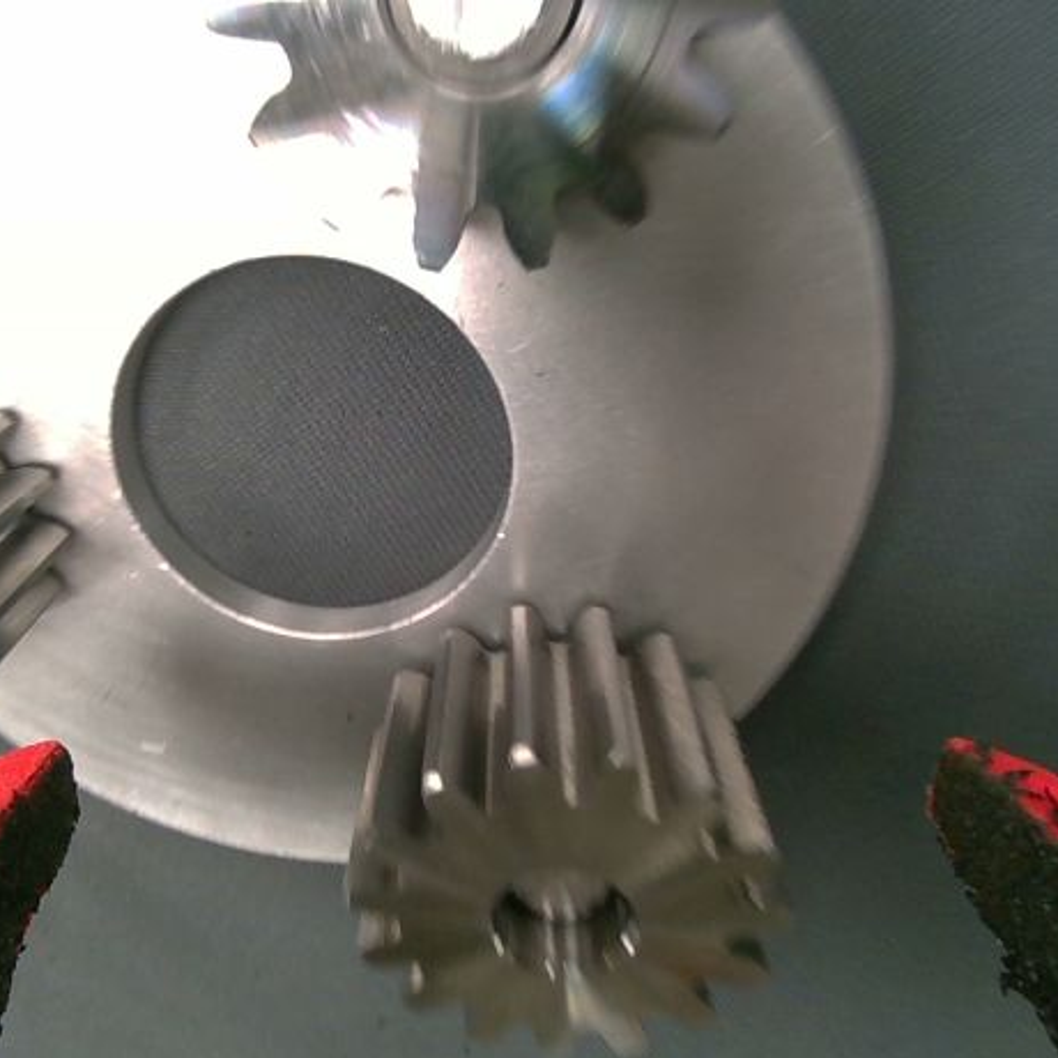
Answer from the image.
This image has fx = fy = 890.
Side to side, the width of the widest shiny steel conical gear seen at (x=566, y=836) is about 5 centimetres.
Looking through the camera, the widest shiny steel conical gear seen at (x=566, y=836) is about 10 centimetres away.
